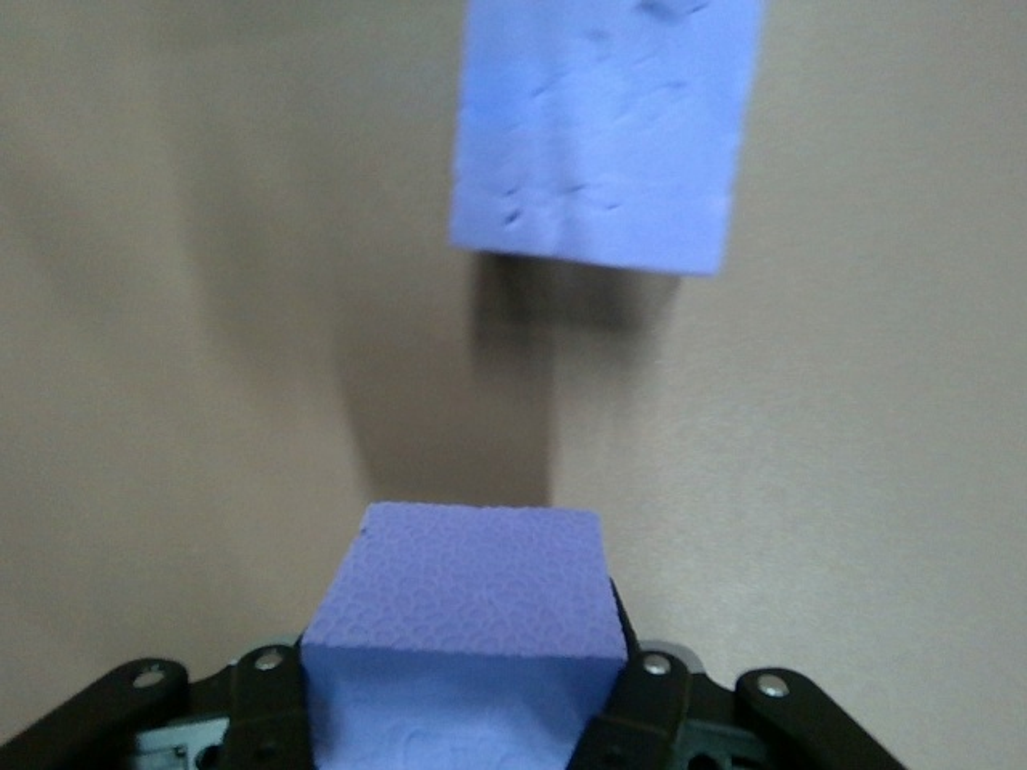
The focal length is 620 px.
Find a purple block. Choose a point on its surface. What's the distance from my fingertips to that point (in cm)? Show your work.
Where the fingertips would meet: pixel (479, 626), depth ~ 16.4 cm
Purple block: pixel (466, 634), depth ~ 11.6 cm
Ahead = object depth - fingertip depth = 11.6 - 16.4 = -4.8 cm
Right of the fingertips ~ 0.1 cm
Down from the fingertips ~ -1.7 cm
Distance = sqrt(ahead**2 + right**2 + down**2) = sqrt((-4.8)**2 + 0.1**2 + (-1.7)**2) = 5.1 cm
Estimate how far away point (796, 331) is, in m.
0.194
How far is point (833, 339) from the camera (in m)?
0.193
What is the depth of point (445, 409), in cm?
21.3
